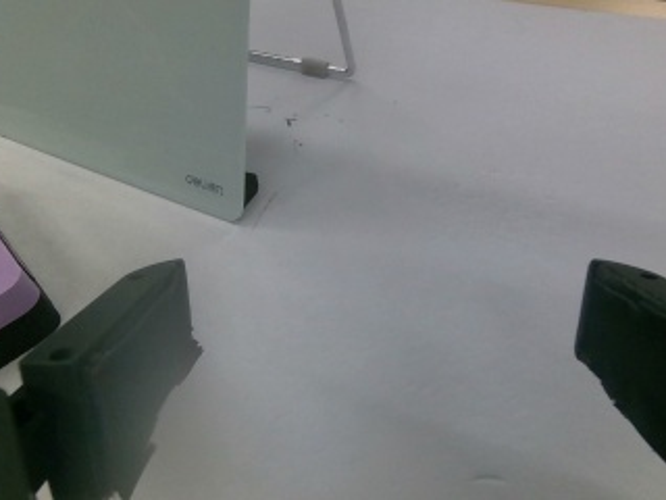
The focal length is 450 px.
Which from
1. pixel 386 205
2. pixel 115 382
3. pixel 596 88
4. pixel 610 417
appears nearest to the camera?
pixel 115 382

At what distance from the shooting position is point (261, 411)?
0.476 ft

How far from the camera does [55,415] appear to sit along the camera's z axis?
0.062 m

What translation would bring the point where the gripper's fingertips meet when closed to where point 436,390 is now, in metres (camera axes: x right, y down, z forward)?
(0.022, 0.039, 0.033)

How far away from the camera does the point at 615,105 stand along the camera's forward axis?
249mm

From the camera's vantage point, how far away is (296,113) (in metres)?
0.265

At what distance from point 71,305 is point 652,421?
0.189 m

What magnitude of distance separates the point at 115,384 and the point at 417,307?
4.64 inches

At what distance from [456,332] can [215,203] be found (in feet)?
0.388

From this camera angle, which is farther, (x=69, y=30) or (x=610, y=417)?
(x=69, y=30)

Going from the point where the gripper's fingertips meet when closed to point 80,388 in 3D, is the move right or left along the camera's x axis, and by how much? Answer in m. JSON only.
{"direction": "left", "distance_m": 0.045}

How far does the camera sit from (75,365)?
0.061 m

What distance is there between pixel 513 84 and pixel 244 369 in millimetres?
231

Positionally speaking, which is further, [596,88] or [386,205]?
[596,88]

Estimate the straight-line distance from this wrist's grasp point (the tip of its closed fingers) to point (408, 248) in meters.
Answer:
0.077

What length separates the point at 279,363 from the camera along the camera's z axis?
15.6 cm

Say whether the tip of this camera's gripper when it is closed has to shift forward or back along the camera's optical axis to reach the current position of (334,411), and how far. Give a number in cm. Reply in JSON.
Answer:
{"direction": "forward", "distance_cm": 3.1}

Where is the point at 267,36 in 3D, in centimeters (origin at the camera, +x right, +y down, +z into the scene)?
(-5.0, -16.2, 34.4)

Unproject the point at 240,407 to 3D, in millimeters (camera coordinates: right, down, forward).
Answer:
(-30, 51, 147)

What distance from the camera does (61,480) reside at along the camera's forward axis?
6.4cm

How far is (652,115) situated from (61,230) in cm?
30.8

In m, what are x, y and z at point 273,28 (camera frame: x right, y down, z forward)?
(-0.046, -0.174, 0.354)

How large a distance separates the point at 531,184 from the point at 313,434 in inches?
5.89

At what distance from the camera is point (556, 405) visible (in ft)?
0.455

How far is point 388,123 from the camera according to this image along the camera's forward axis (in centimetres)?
25.2

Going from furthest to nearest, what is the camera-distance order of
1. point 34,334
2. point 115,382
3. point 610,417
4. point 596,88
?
1. point 596,88
2. point 34,334
3. point 610,417
4. point 115,382
